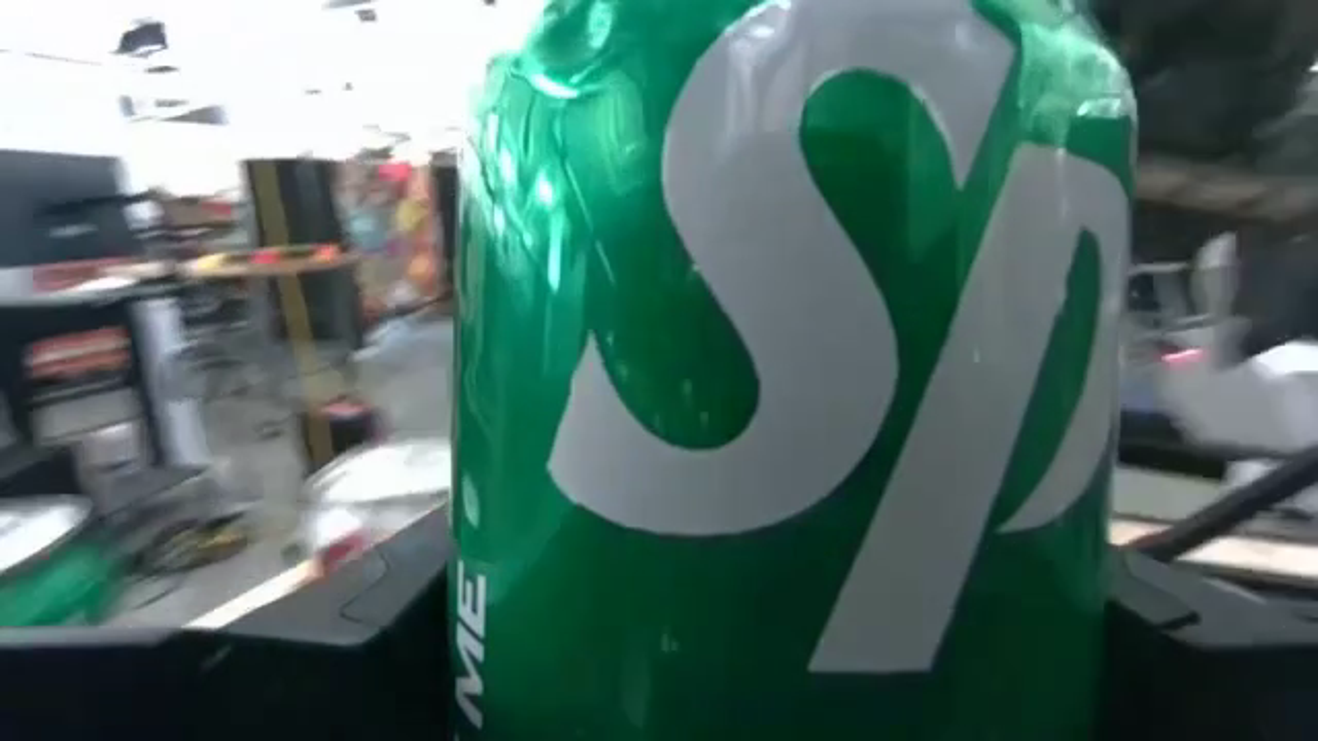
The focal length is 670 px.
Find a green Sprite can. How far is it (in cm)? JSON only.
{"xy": [798, 186], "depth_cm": 5.3}
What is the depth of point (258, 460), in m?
3.502
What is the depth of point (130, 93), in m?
3.934
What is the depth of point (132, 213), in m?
2.835
